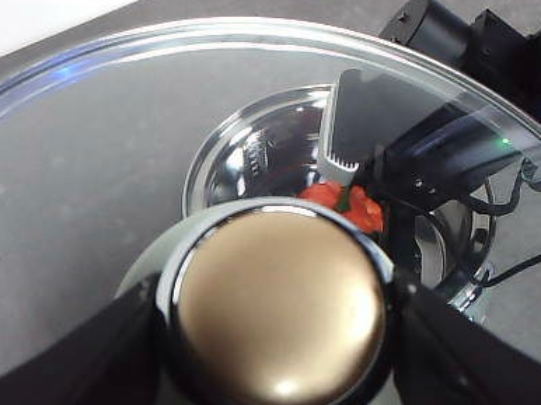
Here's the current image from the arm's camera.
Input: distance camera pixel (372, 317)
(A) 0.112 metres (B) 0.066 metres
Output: (A)
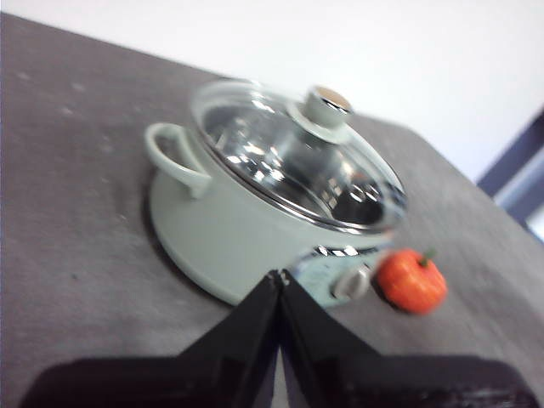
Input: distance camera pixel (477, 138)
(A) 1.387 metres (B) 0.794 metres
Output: (A)
